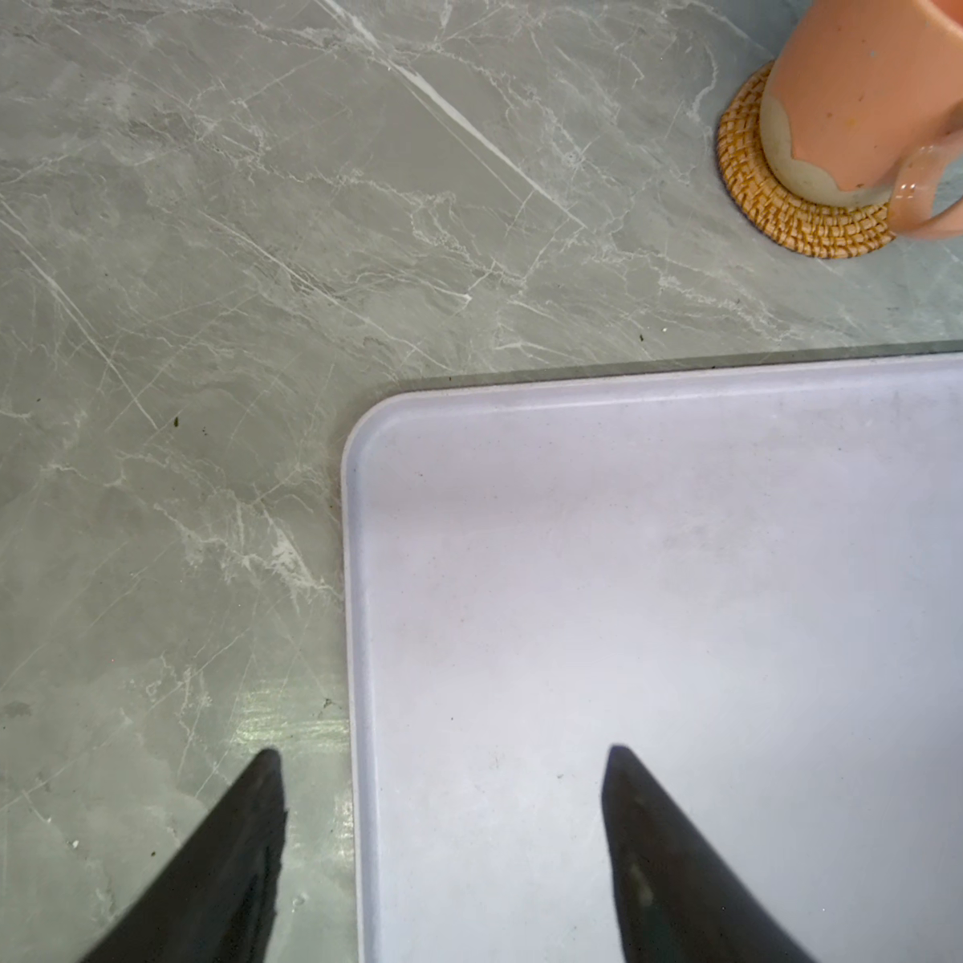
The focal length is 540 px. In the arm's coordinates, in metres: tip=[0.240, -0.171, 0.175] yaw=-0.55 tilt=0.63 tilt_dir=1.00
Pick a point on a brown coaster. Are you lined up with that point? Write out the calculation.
Brown coaster: at (813, 229)
Going straight down, the gripper lands at: (442, 647)
Gap right in the image ≈ 0.185 m
Gap up in the image ≈ 0.190 m
Image right, in the arm's axes = (cos(yaw), sin(yaw)) = (cos(-0.55), sin(-0.55)) = (0.853, -0.523)
Image up, in the arm's axes = (-sin(yaw), cos(yaw)) = (0.523, 0.853)
Move = gap right × image right + gap up × image up = 0.185 × (0.853, -0.523) + 0.190 × (0.523, 0.853) = (0.257, 0.065) m
Target = tip + move = (0.240, -0.171) + (0.257, 0.065) = (0.497, -0.106) m
Distance to move = √(0.257² + 0.065²) = 0.265 m
Lined up (within 0.02 m)? 0.265 ≥ 0.02, so no
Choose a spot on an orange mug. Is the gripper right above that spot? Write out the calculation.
Orange mug: at (899, 78)
Going straight down, the gripper lands at: (442, 647)
Gap right in the image ≈ 0.167 m
Gap up in the image ≈ 0.198 m
Image right, in the arm's axes = (cos(yaw), sin(yaw)) = (cos(-0.55), sin(-0.55)) = (0.853, -0.523)
Image up, in the arm's axes = (-sin(yaw), cos(yaw)) = (0.523, 0.853)
Move = gap right × image right + gap up × image up = 0.167 × (0.853, -0.523) + 0.198 × (0.523, 0.853) = (0.246, 0.082) m
Target = tip + move = (0.240, -0.171) + (0.246, 0.082) = (0.486, -0.089) m
Distance to move = √(0.246² + 0.082²) = 0.259 m
Lined up (within 0.02 m)? 0.259 ≥ 0.02, so no
